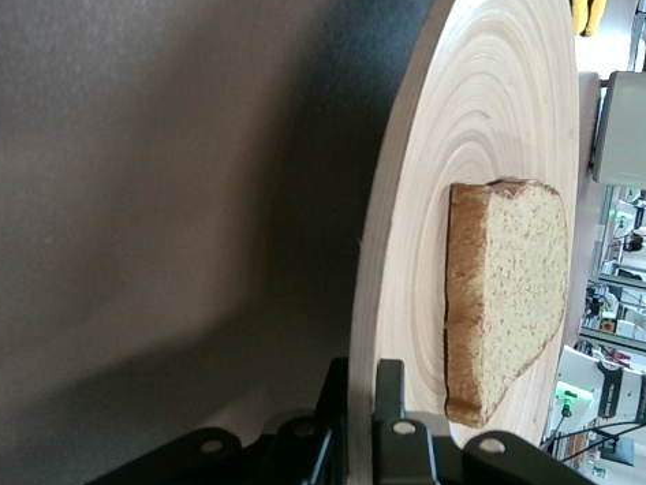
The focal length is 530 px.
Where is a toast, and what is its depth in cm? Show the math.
Pixel: (507, 286)
Edges: (506, 179), (506, 392)
Size in pixels = 392 − 179 = 213 px
Actual size ≈ 10.9 cm
Depth = focal length × actual size ÷ size in pixels = 530 × 10.9 ÷ 213 = 27.1 cm
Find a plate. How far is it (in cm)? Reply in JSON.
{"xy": [492, 109], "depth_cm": 26.5}
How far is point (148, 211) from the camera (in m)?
0.128
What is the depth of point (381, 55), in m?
0.223
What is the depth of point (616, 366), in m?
1.223
